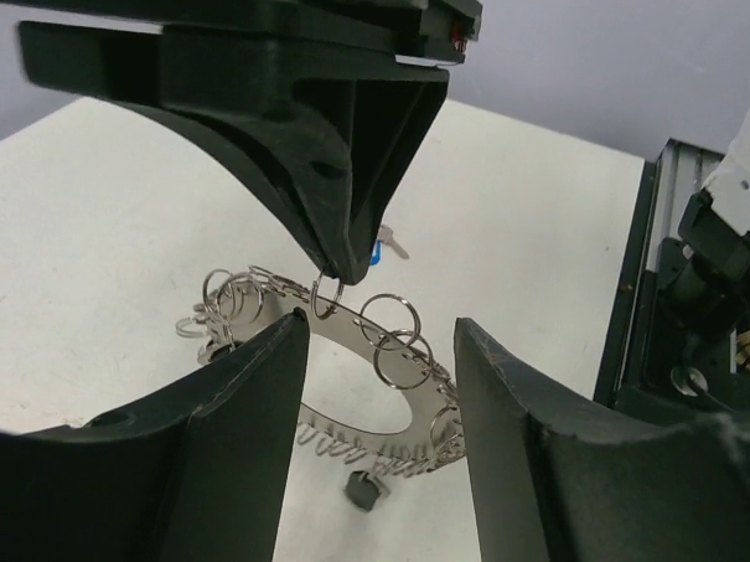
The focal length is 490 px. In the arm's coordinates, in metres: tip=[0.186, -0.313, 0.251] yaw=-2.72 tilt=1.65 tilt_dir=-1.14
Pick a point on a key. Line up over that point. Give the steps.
Key: pixel (401, 252)
Where the gripper would land: (358, 544)
Error right in the picture ~ 0.026 m
Error up in the picture ~ 0.263 m
Picture right, in the arm's axes = (cos(yaw), sin(yaw)) = (cos(-2.72), sin(-2.72)) = (-0.912, -0.409)
Picture up, in the arm's axes = (-sin(yaw), cos(yaw)) = (0.409, -0.912)
Move = error right * picture right + error up * picture up = 0.026 * (-0.912, -0.409) + 0.263 * (0.409, -0.912) = (0.084, -0.250) m
New position = tip + move = (0.186, -0.313) + (0.084, -0.250) = (0.270, -0.563) m
Distance to move = sqrt(0.084**2 + (-0.250)**2) = 0.264 m
Already lined up (within 0.02 m)? 0.264 >= 0.02, so no
